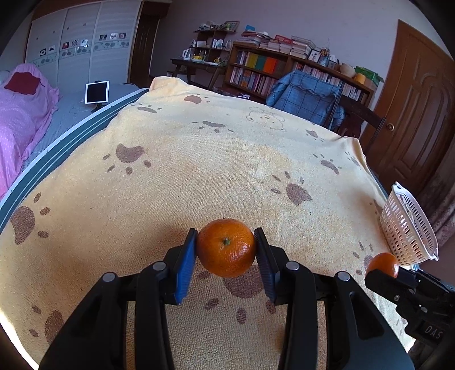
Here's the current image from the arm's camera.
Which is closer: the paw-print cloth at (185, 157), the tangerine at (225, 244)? The tangerine.
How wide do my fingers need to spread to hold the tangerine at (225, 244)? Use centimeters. Approx. 3.7 cm.
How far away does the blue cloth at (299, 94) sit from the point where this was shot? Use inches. Approx. 46.0 in.
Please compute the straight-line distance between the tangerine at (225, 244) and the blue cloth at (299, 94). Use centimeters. Approx. 144.8 cm.
